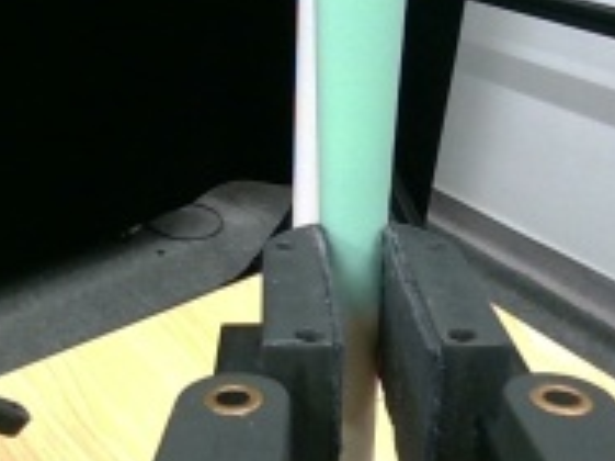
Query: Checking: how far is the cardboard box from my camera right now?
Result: The camera can't see the cardboard box from here.
